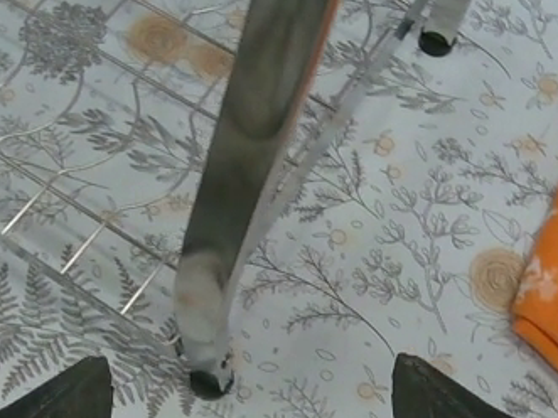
Q1. Would the part of the dish rack at <14, 42> be in the half of this photo touching the neighbouring image if the neighbour went on the left?
A1. yes

Q2. Is the dish rack at <14, 42> more or less of a hazard to an arm working on the left side of the view than to one on the right?
A2. more

